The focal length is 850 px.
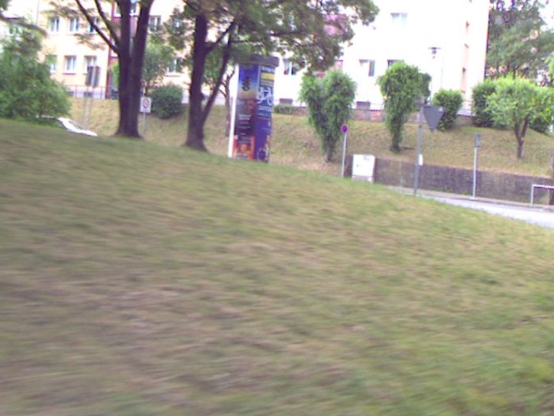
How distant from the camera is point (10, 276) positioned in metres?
5.07

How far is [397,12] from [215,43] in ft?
107

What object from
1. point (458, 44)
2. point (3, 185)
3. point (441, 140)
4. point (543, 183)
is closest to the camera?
point (3, 185)

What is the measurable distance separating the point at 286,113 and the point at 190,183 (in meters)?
39.8

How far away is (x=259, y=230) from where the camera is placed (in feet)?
25.6

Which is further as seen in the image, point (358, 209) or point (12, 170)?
point (358, 209)

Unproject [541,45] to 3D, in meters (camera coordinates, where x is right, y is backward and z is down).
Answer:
(22.07, -73.27, -13.17)

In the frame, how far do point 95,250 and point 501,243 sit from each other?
18.1 feet

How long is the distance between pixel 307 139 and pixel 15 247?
137ft

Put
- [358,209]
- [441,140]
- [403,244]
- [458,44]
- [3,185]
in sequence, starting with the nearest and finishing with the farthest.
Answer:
[3,185], [403,244], [358,209], [441,140], [458,44]

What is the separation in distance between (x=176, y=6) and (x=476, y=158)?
24787mm

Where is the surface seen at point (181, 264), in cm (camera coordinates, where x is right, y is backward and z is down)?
(-68, -600, 38)

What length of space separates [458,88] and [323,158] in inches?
320

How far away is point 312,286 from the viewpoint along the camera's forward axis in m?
6.07

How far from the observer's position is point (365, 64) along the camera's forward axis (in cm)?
5260

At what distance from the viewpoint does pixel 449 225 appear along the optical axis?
10.9 meters

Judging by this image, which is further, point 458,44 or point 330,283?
point 458,44

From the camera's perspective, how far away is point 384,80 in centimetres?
4419

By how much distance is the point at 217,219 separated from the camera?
808 centimetres

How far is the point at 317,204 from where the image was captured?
1108 cm

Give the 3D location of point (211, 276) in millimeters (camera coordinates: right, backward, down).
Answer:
(-454, -5788, 448)

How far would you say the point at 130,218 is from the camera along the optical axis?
23.9ft

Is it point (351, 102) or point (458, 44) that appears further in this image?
point (458, 44)
